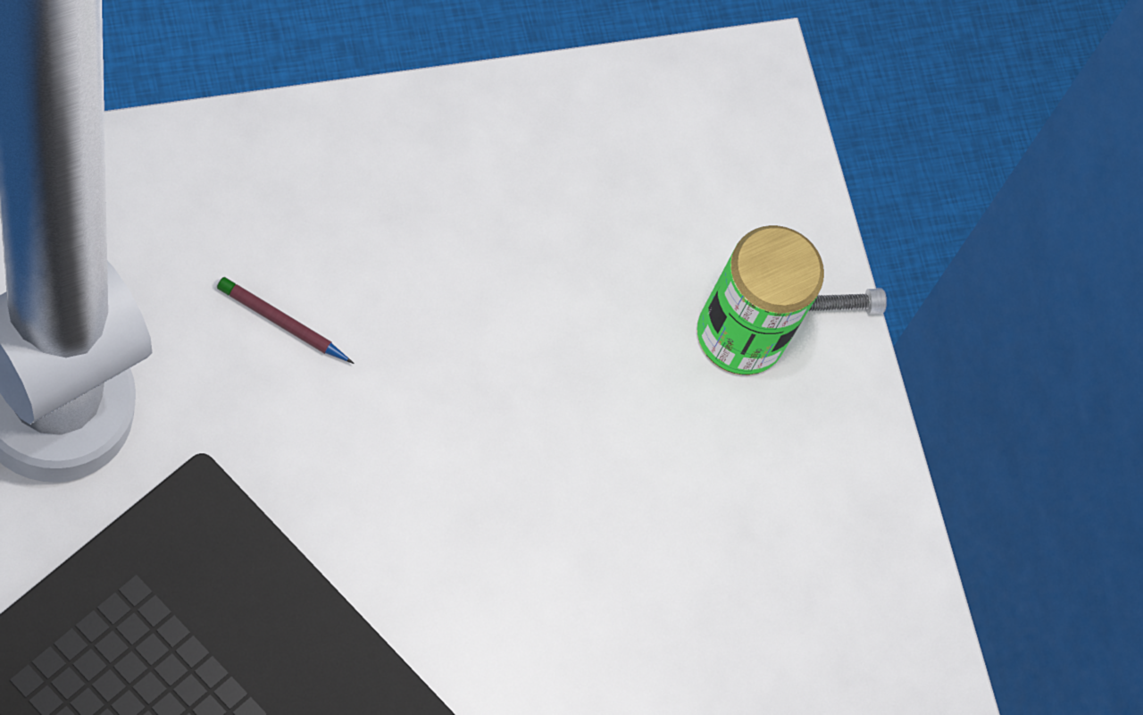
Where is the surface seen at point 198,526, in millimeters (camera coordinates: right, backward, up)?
(-253, -2212, -115)

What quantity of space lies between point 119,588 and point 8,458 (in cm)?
11.6

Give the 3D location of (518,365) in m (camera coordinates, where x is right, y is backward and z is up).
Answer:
(-0.038, -2.311, -0.006)

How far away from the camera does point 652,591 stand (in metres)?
2.263

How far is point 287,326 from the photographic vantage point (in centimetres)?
228.3

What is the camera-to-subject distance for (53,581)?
2179 mm

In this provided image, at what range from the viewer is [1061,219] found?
2801 mm

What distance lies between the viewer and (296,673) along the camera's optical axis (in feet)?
7.165

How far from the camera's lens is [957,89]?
3.520 meters

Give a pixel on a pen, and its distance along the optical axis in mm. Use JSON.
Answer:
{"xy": [280, 318], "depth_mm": 2283}

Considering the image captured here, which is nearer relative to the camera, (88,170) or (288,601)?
(88,170)

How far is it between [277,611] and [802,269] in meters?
0.429

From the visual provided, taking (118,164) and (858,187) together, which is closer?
(118,164)

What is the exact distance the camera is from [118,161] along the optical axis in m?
2.318

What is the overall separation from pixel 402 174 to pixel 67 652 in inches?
17.13

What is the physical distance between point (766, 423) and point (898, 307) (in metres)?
1.103

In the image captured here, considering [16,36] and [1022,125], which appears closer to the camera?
[16,36]

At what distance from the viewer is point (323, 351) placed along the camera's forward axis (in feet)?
7.488

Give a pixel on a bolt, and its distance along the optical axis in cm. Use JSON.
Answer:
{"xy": [853, 301], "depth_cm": 236.1}
